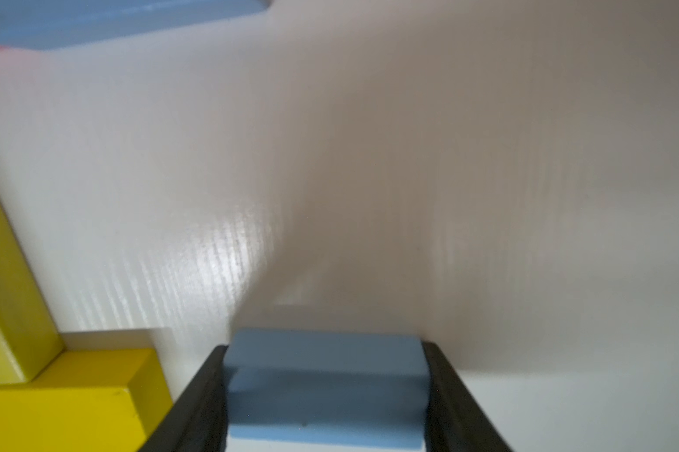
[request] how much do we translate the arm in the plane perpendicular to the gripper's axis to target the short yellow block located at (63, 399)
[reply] The alignment correction needed for the short yellow block located at (63, 399) in the gripper's frame is 8.2 cm to the left and 0.7 cm down.
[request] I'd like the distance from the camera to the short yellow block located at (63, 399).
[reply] The camera sees the short yellow block located at (63, 399) at a depth of 9.4 cm.
